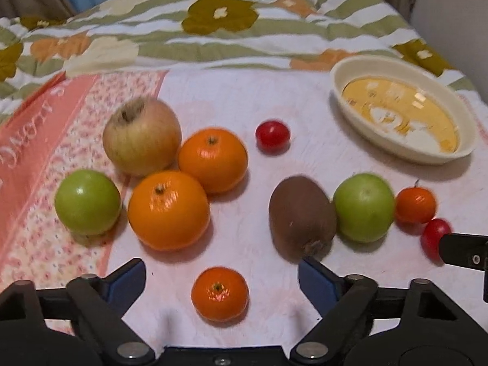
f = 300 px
Which one is closer to the lens, the cream bowl or the green apple at x=363, y=207, in this image? the green apple
Before the grasp: does the small orange fit within a 0.06 m grip aperture? Return a boolean. true
Depth check: which is nearer the camera, the brown kiwi or the yellow apple at x=142, y=136? the brown kiwi
distance from the small orange at x=220, y=294 to the red tomato at x=432, y=235? A rough figure will do. around 0.18 m
